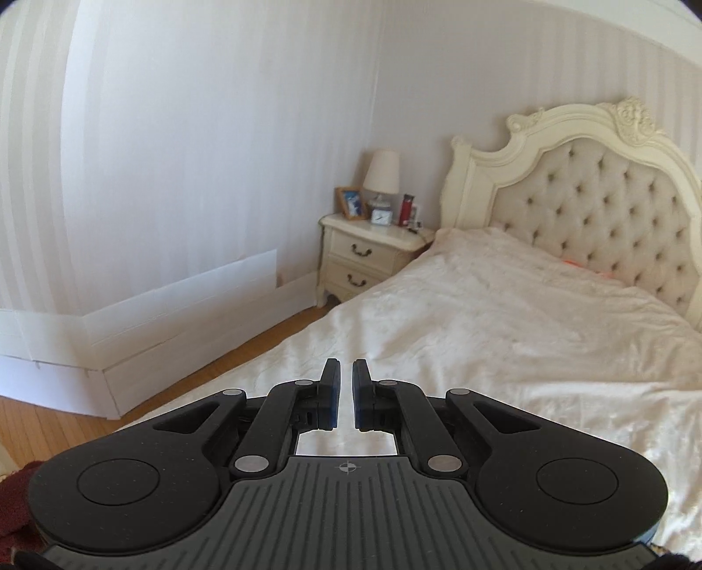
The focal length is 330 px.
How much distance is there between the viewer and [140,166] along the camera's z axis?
0.841 meters

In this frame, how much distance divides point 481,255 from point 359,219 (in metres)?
0.751

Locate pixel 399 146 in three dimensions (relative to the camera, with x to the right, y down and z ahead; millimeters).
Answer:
(305, -841, 1735)

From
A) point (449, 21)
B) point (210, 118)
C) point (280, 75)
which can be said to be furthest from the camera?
point (449, 21)

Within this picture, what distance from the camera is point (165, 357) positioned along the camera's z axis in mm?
1202

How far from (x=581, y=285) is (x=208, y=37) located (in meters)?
1.704

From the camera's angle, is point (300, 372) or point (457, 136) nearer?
point (300, 372)

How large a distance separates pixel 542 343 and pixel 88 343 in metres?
1.484

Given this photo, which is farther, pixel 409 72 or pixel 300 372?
pixel 409 72

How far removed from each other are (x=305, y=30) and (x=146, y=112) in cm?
80.5

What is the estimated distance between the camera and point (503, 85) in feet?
4.253

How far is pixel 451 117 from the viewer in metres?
1.516

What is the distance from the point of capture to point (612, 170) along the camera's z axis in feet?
3.623

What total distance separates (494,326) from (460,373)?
26.3cm

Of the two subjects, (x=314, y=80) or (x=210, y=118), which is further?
(x=314, y=80)

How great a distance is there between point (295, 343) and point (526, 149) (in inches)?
57.35

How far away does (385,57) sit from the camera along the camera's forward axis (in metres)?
1.555

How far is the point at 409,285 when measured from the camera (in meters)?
0.986

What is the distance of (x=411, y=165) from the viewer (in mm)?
1739

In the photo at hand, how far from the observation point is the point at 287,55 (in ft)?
3.589

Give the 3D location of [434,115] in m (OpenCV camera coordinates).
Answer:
(0.479, -0.974, 1.565)

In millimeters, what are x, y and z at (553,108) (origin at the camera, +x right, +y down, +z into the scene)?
(1008, -898, 1170)

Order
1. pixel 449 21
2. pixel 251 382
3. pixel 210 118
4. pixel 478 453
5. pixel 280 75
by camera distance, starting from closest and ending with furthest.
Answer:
pixel 478 453 → pixel 251 382 → pixel 210 118 → pixel 280 75 → pixel 449 21
